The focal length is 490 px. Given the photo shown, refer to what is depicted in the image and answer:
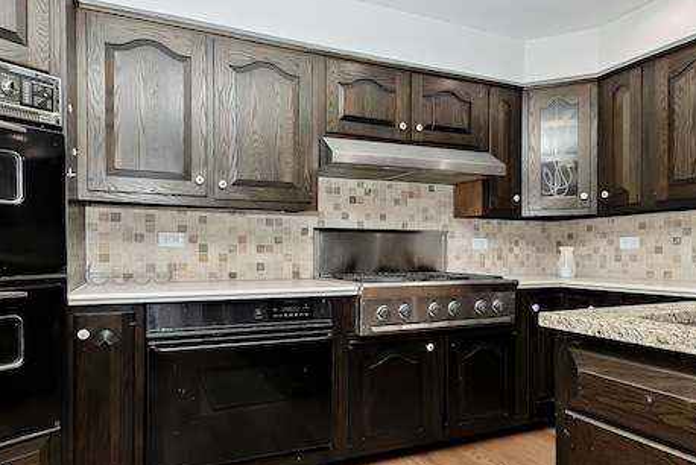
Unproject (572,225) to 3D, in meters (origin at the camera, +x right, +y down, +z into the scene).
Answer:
(1.61, -0.04, 3.48)

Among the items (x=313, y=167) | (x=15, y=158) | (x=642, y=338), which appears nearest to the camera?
(x=642, y=338)

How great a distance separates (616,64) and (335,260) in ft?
6.40

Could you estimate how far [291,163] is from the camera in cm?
245

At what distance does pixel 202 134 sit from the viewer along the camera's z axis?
2.30 meters

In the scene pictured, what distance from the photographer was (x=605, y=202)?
286 cm

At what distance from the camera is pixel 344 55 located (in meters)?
2.58

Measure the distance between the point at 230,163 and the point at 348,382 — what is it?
1175 mm

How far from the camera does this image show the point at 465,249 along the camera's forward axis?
324cm

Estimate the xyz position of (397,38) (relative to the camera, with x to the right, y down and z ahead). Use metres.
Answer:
(0.27, -1.04, 2.69)

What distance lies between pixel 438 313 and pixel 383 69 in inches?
52.5

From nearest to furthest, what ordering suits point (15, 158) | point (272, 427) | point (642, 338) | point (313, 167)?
point (642, 338) < point (15, 158) < point (272, 427) < point (313, 167)

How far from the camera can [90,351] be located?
1.82 metres

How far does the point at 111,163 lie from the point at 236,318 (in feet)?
2.85

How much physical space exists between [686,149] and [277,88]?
2075 millimetres

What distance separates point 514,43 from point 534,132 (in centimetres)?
55

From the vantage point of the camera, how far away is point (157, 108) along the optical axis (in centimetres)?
223

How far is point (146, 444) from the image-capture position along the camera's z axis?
1884 millimetres

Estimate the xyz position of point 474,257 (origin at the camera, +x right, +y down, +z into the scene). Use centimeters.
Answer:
(86, 17, 326)

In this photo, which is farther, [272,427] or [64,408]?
[272,427]

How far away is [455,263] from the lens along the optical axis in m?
3.20

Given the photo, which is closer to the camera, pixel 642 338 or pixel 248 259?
pixel 642 338
